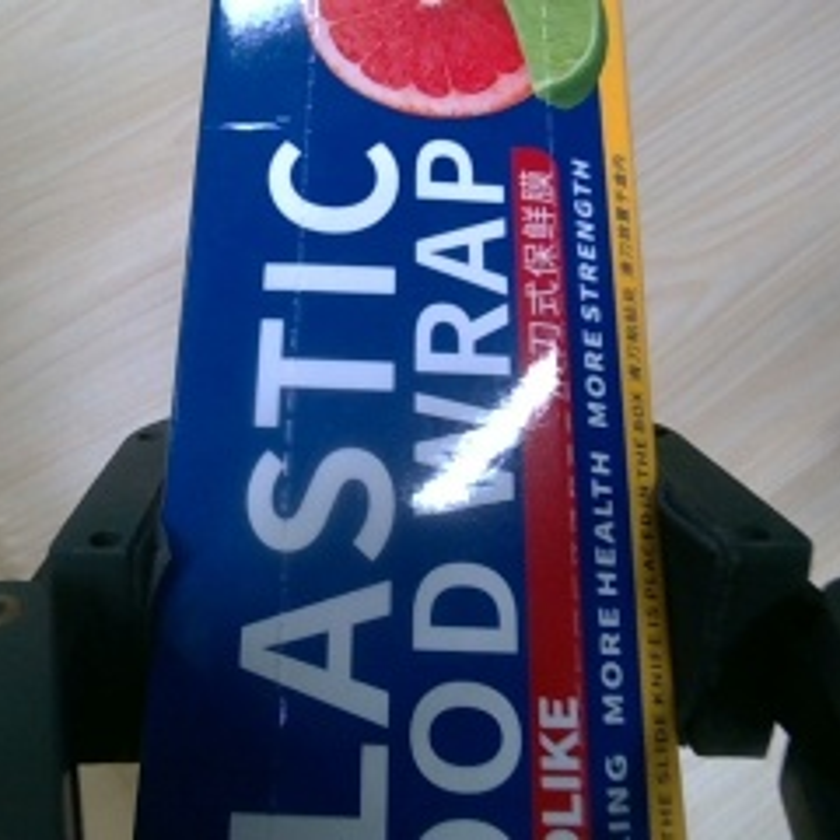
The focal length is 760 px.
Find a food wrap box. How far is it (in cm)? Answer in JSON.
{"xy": [411, 673], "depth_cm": 7.7}
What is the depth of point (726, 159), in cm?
38.6
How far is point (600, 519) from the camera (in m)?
0.082
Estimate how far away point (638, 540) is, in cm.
8.2
